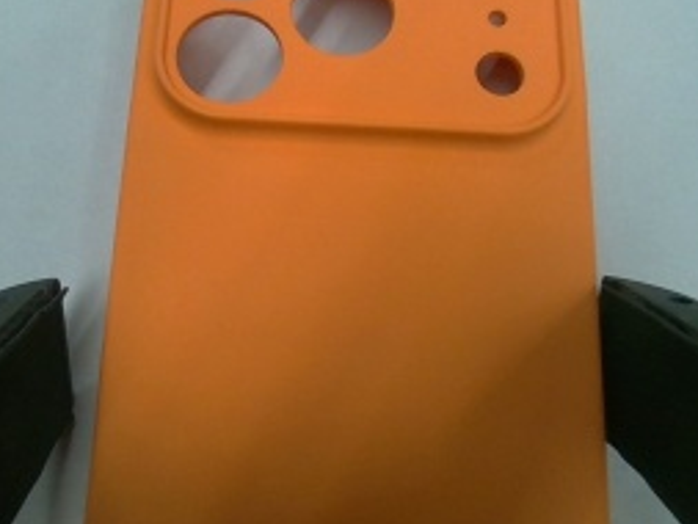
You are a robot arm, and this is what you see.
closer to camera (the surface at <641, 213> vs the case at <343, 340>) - the case at <343, 340>
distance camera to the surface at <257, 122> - 9 cm
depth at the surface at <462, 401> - 8 cm
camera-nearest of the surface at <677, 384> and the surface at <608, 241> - the surface at <677, 384>
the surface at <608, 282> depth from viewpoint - 9 cm
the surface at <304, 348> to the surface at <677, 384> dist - 5 cm
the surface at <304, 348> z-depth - 8 cm
